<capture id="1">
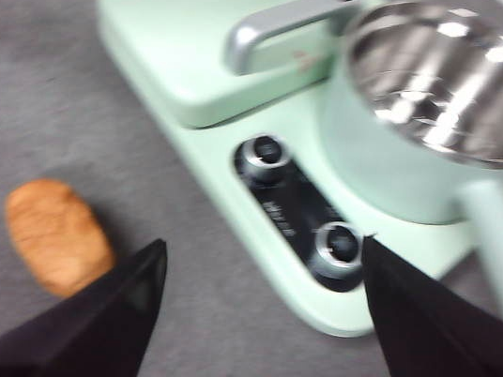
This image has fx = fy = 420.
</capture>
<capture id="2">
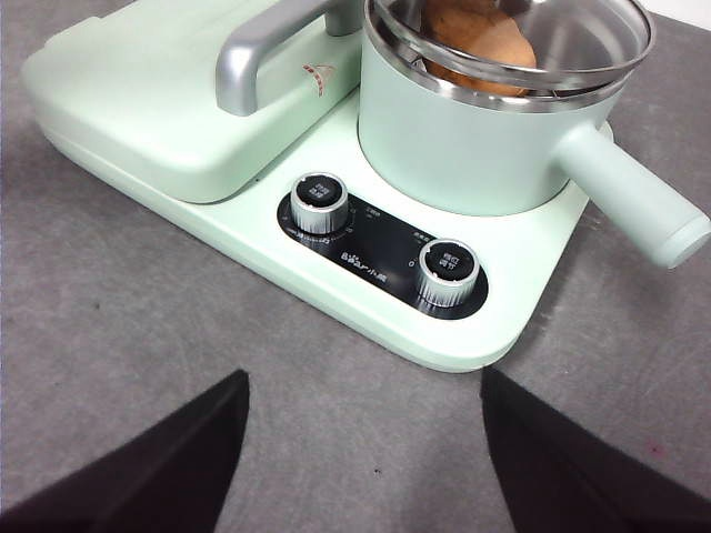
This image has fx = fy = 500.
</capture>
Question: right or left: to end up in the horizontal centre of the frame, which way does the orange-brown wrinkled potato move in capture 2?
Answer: Left

